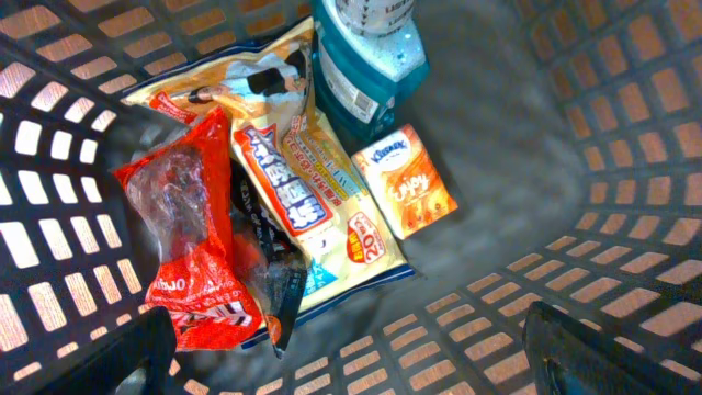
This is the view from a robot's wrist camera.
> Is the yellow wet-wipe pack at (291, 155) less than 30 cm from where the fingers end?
Yes
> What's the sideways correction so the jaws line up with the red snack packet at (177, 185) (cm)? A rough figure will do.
10 cm to the left
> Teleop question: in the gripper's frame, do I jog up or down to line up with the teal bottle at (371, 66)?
Up
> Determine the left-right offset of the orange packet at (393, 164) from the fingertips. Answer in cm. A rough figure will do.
3 cm to the right
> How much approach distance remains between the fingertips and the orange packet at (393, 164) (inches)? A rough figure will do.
7 in
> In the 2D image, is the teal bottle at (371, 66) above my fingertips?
Yes
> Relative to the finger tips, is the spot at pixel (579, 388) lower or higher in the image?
Lower
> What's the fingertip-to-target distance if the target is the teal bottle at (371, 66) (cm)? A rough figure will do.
12 cm
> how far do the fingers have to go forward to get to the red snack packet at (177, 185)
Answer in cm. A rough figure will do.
12 cm
